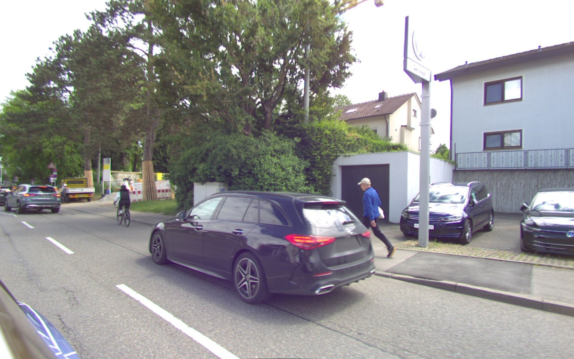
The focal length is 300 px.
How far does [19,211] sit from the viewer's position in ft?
53.6

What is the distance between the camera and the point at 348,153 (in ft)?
45.0

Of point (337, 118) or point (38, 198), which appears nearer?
point (337, 118)

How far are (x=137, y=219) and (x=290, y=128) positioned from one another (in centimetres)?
785

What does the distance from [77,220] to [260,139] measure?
28.9ft

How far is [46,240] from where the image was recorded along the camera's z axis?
7717 mm

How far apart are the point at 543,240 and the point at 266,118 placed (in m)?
11.0

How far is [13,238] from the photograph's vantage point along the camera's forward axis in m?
8.16

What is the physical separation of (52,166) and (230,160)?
3710 cm

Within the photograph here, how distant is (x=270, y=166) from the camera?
459 inches

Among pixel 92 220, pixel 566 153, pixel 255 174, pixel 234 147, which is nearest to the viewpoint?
pixel 234 147

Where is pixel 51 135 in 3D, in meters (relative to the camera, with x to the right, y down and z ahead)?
(-27.64, -5.00, 35.71)

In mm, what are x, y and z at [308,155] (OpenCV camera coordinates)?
(1192, -1010, 13557)

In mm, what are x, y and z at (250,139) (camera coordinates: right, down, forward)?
(-1284, -1540, 12047)

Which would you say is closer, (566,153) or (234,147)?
(234,147)

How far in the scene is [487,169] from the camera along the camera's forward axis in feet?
50.6

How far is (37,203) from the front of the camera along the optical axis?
1642 cm

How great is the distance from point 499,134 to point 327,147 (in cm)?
1073

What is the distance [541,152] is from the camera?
15.5 metres

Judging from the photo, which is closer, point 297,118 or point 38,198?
point 297,118

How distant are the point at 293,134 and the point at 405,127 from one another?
55.6 ft

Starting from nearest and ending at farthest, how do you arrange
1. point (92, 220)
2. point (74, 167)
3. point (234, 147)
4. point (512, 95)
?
point (234, 147) < point (92, 220) < point (512, 95) < point (74, 167)

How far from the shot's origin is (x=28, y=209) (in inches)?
659
